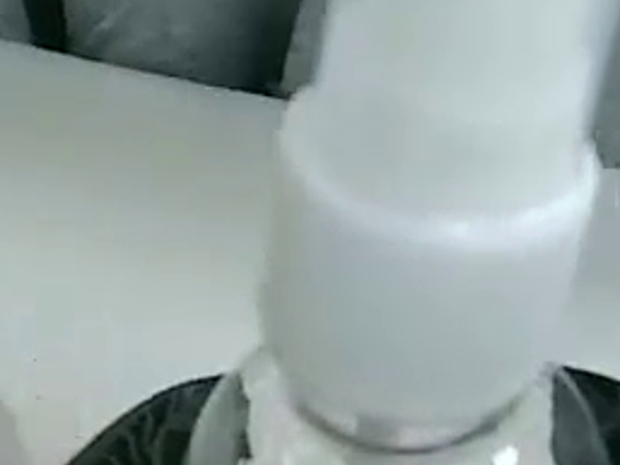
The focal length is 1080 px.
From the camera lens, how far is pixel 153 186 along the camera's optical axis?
378mm

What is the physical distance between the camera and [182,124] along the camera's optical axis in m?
0.405

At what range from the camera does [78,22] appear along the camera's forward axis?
16.71 inches

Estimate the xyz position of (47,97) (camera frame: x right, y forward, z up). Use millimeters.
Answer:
(-97, 414, 50)

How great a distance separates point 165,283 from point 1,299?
0.156ft

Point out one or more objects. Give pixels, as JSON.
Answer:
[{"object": "clear bottle", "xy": [420, 295]}]

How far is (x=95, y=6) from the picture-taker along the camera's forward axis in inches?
16.39

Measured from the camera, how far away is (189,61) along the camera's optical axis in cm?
42.0

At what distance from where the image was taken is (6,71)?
0.425 meters

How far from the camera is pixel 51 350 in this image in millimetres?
314

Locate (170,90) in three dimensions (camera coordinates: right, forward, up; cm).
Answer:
(-5.3, 41.9, 5.4)

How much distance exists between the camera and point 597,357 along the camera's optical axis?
319 millimetres
